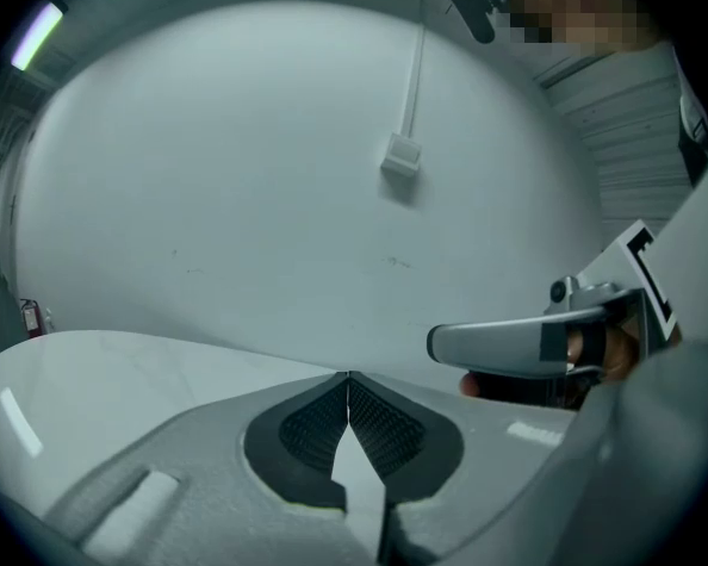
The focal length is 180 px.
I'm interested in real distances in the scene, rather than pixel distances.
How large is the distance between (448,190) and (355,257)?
0.340m

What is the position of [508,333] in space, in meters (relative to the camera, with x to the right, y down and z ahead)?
(0.074, 0.024, 0.069)

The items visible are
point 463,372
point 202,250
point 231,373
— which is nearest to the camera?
point 231,373

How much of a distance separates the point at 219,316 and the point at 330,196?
41.0 cm

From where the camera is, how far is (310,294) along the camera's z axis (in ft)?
1.406

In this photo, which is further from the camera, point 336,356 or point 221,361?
point 336,356

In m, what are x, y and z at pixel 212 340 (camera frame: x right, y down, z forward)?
(-0.378, 0.153, 0.397)

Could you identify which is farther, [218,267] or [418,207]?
[418,207]

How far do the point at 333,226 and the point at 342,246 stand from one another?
0.166ft

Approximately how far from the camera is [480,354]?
76 mm

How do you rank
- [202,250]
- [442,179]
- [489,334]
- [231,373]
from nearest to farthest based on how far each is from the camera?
[489,334] < [231,373] < [202,250] < [442,179]

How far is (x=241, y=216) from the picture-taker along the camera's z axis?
0.372 metres

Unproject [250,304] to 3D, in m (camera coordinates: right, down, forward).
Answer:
(-0.253, 0.052, 0.406)

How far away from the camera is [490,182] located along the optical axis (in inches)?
18.71

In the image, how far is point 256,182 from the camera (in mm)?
367

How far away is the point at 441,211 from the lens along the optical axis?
45.8cm

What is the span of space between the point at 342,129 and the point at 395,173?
0.584 ft

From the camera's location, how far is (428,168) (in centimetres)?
43.3

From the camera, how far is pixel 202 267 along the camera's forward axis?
370mm

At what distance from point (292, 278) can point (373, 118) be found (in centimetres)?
47.7

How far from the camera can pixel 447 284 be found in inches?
19.42

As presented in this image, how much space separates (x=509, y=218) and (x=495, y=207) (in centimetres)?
8.7

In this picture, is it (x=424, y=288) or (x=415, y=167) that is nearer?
(x=415, y=167)
